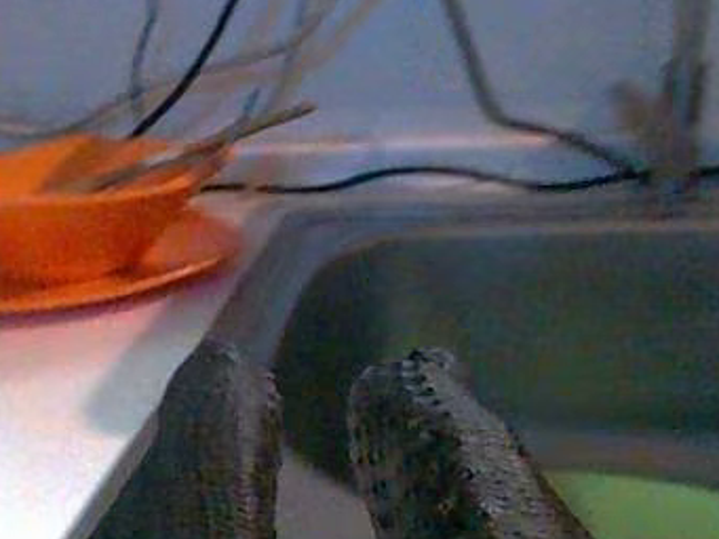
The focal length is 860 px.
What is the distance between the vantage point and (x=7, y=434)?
31.2 cm

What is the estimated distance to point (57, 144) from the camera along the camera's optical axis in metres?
0.559

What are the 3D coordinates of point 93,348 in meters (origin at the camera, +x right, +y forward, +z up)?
(-0.128, 0.391, -0.038)

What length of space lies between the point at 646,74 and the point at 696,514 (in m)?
0.297

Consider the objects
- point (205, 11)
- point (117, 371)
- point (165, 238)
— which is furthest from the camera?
point (205, 11)

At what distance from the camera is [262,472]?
74 mm

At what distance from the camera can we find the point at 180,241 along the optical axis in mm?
514

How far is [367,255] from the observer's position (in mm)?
540

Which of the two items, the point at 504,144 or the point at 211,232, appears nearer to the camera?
the point at 211,232

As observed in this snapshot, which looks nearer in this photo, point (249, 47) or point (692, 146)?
point (692, 146)

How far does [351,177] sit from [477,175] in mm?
94

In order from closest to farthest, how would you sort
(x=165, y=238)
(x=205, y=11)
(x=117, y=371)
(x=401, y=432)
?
(x=401, y=432), (x=117, y=371), (x=165, y=238), (x=205, y=11)

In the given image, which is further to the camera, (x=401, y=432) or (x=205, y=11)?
(x=205, y=11)

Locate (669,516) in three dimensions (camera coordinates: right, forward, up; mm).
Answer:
(191, 535, -155)

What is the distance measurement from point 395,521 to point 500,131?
1.893 feet

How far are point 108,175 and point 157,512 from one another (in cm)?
46.0

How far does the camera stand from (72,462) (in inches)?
11.57

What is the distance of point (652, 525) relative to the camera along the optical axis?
1.727ft

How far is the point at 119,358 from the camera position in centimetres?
37.8

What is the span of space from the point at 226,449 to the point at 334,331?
413mm

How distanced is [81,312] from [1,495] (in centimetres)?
17.3

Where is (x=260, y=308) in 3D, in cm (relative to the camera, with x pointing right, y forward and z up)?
(-5.3, 44.0, -2.1)

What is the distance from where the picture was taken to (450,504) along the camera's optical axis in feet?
0.238
